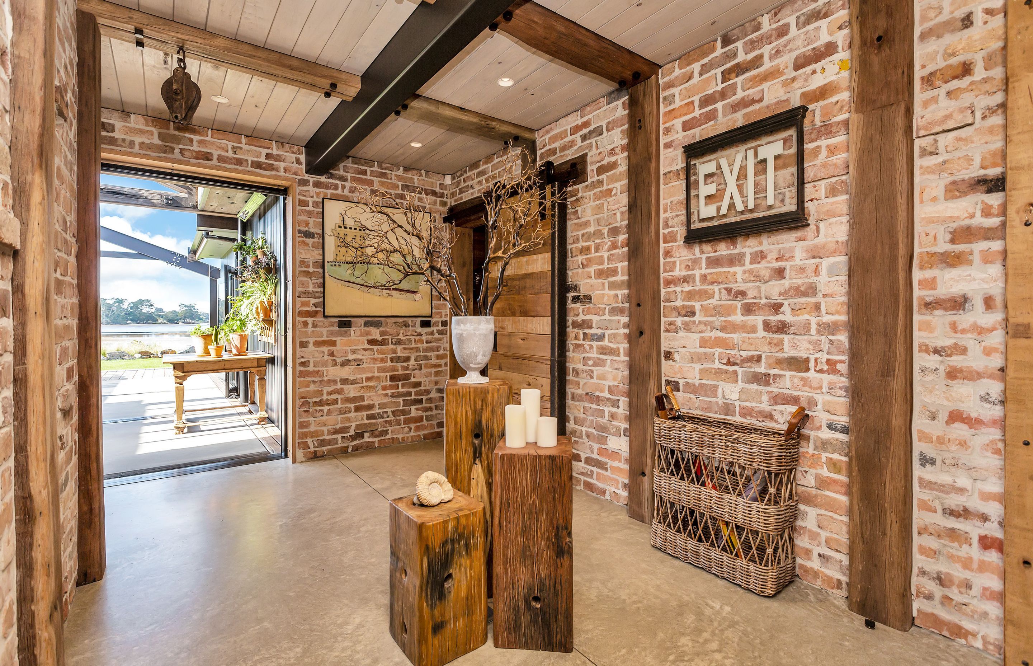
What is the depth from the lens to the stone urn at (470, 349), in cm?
177.0
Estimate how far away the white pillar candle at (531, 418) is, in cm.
167.1
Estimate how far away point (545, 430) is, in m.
1.617
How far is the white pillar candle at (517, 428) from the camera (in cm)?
162.6
